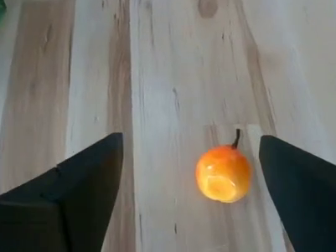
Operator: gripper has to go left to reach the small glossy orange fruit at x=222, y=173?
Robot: No.
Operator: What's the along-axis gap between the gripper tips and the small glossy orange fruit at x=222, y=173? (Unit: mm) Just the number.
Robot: 30
